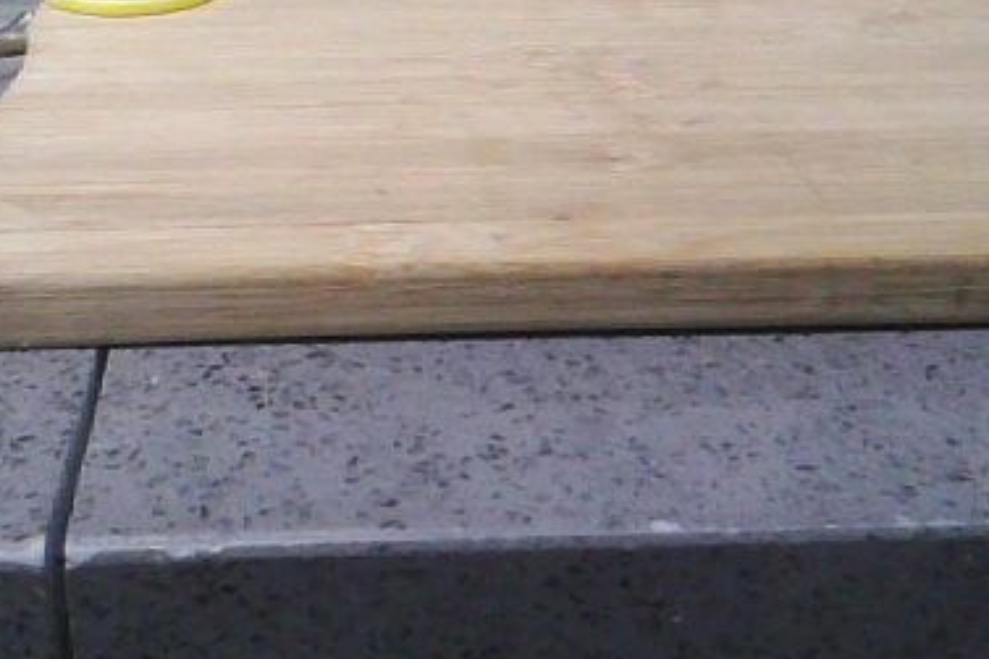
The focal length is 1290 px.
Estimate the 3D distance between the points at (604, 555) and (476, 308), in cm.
6.1
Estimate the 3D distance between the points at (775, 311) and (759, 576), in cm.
6.4
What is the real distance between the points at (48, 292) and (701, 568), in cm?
13.0
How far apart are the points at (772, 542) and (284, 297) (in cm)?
10.0
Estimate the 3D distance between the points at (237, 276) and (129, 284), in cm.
2.1
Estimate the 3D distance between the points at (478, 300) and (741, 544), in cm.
7.0
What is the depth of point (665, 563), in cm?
21.1
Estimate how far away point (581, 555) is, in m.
0.209
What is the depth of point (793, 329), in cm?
26.1
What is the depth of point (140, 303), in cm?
25.2
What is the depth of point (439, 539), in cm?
20.7
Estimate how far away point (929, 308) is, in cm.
26.2
